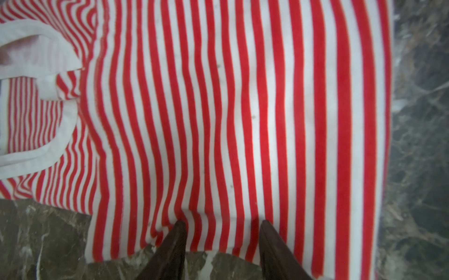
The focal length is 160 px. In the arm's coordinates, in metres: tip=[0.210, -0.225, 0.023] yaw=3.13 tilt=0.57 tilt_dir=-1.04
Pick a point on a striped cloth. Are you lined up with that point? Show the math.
Striped cloth: at (228, 117)
Going straight down, the gripper lands at: (227, 220)
Error right in the image ≈ 0.002 m
Error up in the image ≈ 0.065 m
Image right, in the arm's axes = (cos(yaw), sin(yaw)) = (cos(3.13), sin(3.13)) = (-1.000, 0.012)
Image up, in the arm's axes = (-sin(yaw), cos(yaw)) = (-0.012, -1.000)
Move = error right * image right + error up * image up = 0.002 * (-1.000, 0.012) + 0.065 * (-0.012, -1.000) = (-0.003, -0.065) m
Target = tip + move = (0.210, -0.225) + (-0.003, -0.065) = (0.207, -0.290) m
Length of the move = sqrt((-0.003)^2 + (-0.065)^2) = 0.065 m
Lined up (within 0.02 m)? 0.065 >= 0.02, so no
